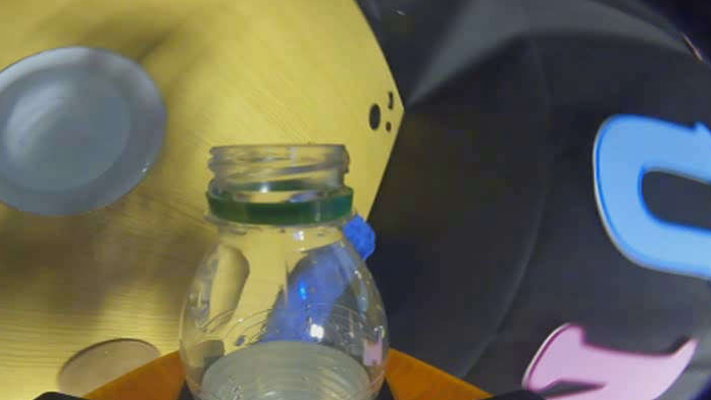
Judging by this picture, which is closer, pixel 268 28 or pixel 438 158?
pixel 268 28

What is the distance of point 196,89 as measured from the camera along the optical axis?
0.620 ft

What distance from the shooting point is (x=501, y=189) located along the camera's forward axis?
50.6 cm

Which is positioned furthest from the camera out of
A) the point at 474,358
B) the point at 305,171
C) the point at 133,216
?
the point at 474,358

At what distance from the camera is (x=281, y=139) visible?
0.299 metres

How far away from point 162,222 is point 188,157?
54mm

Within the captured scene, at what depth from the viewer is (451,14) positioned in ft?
1.558

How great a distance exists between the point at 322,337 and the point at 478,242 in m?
0.469

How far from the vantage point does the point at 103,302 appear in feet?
0.486

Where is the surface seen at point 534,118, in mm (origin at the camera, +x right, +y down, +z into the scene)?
(293, -150, 451)

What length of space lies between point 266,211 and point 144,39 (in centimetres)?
16.0

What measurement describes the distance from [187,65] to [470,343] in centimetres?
52.0

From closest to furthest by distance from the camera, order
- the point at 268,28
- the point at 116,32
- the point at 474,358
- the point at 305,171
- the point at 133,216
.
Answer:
the point at 305,171 < the point at 116,32 < the point at 133,216 < the point at 268,28 < the point at 474,358

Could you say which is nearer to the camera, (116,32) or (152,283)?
(116,32)

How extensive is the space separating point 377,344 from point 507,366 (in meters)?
0.435

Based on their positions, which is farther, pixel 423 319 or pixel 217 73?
pixel 423 319

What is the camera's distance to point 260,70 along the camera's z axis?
0.807 ft

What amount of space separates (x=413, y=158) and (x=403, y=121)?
105 mm

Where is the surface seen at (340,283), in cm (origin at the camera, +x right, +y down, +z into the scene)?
(-0.4, 2.5, 8.5)

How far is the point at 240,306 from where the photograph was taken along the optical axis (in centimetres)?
7.6

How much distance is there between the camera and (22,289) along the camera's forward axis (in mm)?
95

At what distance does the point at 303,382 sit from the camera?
7.6cm

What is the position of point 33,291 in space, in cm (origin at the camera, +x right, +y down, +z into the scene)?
(-16.9, 5.2, 10.1)
